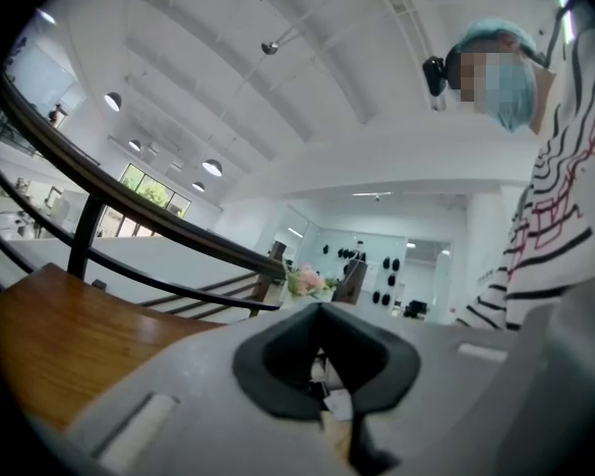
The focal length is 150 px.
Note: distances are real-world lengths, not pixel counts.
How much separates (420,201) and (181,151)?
306.14 inches

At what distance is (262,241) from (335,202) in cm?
277.9

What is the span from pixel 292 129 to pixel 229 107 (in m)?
1.81

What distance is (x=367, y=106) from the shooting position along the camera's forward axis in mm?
2245

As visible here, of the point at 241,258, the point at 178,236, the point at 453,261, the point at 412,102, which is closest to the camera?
the point at 178,236

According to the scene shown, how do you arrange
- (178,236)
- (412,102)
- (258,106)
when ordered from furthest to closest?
(258,106) > (412,102) > (178,236)

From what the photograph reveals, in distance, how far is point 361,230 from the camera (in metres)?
4.09

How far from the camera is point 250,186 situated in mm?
4561

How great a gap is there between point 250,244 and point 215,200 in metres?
3.60

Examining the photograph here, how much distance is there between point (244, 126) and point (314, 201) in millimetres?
3075

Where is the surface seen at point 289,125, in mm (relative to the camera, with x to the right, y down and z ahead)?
(-247, -2732, 3218)

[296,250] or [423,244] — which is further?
[296,250]

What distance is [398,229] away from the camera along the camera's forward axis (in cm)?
347.3

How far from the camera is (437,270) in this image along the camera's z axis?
307.0 centimetres

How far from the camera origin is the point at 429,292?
10.323ft

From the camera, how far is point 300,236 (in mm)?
4816

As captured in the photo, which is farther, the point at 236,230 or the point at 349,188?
the point at 236,230

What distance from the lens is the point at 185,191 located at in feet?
17.14

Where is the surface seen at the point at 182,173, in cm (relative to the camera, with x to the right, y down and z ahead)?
(-434.8, -234.0, 483.1)

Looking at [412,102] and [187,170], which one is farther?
[187,170]

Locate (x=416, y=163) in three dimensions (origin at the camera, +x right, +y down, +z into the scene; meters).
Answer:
(1.459, -0.923, 1.449)

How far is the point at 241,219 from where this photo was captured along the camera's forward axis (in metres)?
4.41

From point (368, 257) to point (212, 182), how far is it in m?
6.15
